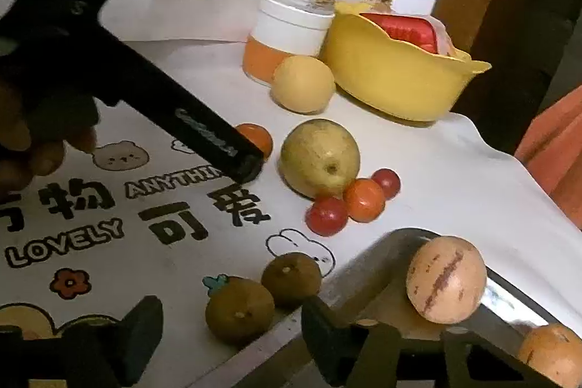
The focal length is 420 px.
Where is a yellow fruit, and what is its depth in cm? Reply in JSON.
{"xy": [304, 86], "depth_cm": 37.1}
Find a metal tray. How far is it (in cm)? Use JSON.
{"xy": [270, 377], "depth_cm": 16.0}
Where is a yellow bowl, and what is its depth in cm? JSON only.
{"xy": [409, 81], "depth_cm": 39.3}
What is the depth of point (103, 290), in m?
0.18
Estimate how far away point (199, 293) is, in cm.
19.7
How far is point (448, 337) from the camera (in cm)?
8.2
